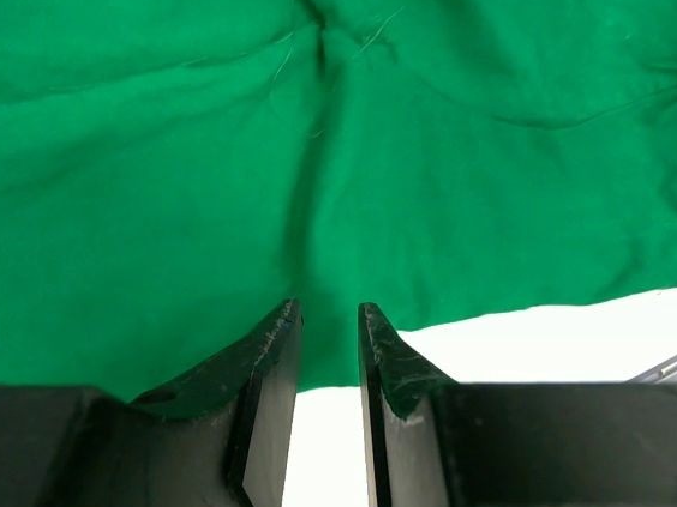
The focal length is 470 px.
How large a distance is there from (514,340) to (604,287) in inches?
2.20

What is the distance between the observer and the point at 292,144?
0.567 ft

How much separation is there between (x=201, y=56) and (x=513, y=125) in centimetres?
13.1

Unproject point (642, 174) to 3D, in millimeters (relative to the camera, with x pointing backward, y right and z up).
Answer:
(-235, 154, 40)

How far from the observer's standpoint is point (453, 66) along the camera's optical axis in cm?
18.7

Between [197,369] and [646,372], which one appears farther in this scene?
[646,372]

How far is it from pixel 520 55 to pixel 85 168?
17.3 cm

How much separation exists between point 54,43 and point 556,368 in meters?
0.27

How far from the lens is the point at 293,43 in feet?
0.55

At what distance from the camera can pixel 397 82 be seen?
0.595ft

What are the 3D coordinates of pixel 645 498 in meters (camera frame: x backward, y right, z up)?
(-0.029, 0.020, -0.016)

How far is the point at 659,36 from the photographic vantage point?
0.21 m

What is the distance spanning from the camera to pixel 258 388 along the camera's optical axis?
8.7 cm

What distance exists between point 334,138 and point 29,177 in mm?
101

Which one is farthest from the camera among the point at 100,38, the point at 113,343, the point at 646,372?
the point at 646,372

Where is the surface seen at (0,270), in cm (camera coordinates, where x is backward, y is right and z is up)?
(-14.8, -10.7, -0.5)

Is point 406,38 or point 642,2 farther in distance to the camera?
point 642,2

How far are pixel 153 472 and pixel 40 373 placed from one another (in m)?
0.14

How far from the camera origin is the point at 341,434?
0.705ft

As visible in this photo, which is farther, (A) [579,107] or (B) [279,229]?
(A) [579,107]

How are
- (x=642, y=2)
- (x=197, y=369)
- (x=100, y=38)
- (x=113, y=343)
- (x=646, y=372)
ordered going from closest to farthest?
(x=197, y=369) < (x=100, y=38) < (x=113, y=343) < (x=642, y=2) < (x=646, y=372)

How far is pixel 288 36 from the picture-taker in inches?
6.50

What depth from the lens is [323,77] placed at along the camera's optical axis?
17.1 centimetres
